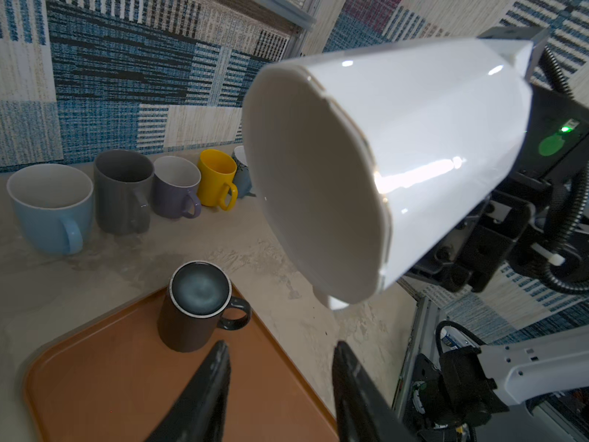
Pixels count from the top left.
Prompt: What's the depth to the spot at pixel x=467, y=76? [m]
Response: About 0.084 metres.

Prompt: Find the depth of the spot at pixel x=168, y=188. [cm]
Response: About 43.3 centimetres.

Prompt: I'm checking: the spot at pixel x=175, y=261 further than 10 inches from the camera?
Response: Yes.

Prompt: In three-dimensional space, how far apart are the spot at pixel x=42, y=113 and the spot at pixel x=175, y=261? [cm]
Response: About 32.7 centimetres.

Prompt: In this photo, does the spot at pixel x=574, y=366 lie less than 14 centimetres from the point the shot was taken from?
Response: No.

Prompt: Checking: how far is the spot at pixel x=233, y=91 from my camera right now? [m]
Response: About 0.689 metres.

